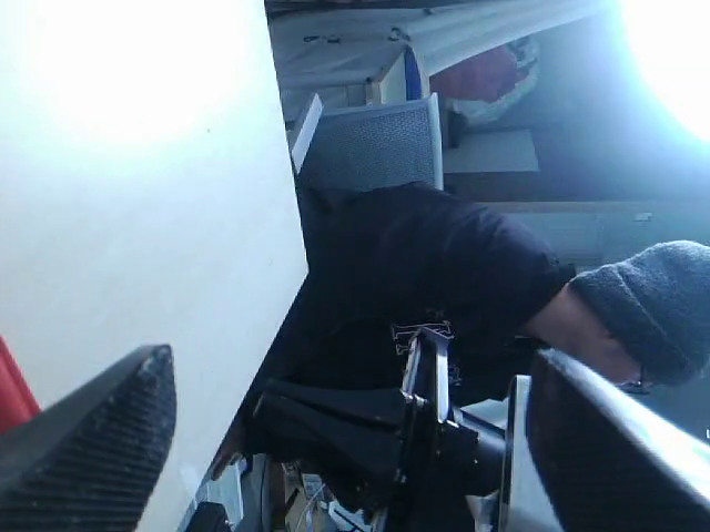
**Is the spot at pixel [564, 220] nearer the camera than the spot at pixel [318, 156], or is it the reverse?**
the spot at pixel [318, 156]

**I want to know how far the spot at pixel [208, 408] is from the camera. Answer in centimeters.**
about 52.2 cm

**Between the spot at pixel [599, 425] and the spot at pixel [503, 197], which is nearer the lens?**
the spot at pixel [599, 425]

